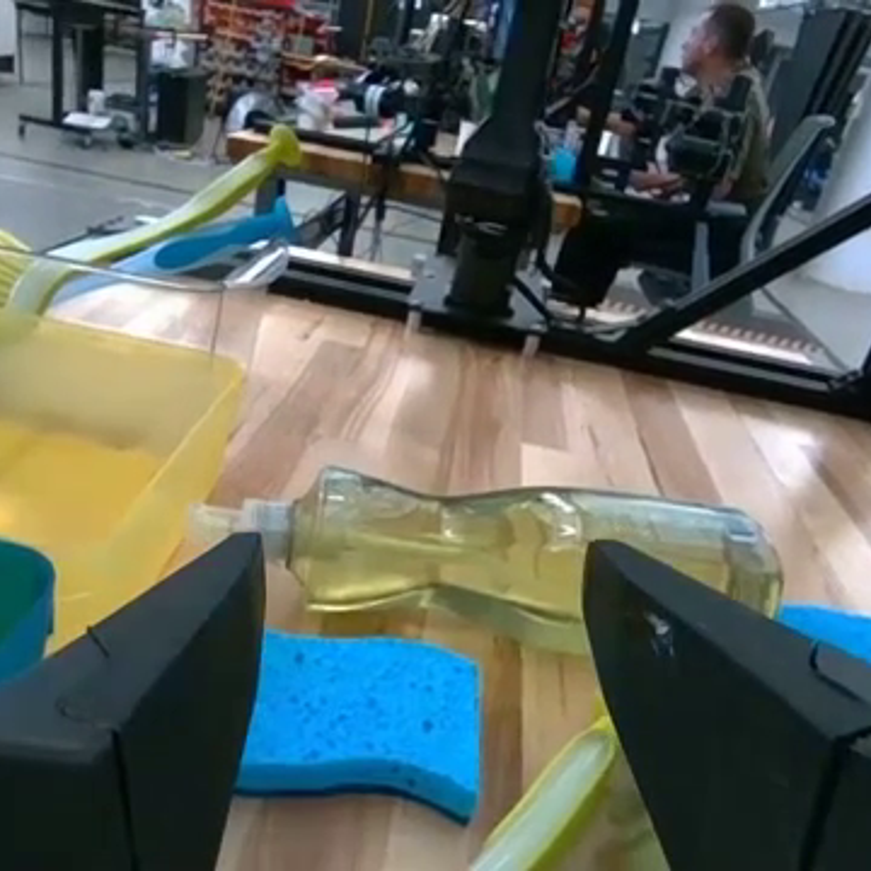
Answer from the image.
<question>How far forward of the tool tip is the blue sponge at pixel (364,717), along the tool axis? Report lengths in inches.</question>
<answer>5.7 in</answer>
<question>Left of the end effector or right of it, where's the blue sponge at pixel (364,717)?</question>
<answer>left</answer>
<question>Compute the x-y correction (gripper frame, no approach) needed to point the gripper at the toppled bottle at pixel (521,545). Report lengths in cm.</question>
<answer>right by 5.8 cm, down by 10.9 cm</answer>
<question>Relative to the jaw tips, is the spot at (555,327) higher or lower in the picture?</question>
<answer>higher</answer>
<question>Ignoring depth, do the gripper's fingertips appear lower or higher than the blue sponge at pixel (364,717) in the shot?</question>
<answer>higher</answer>
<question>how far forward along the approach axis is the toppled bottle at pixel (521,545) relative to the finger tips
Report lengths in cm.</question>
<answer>22.0 cm</answer>
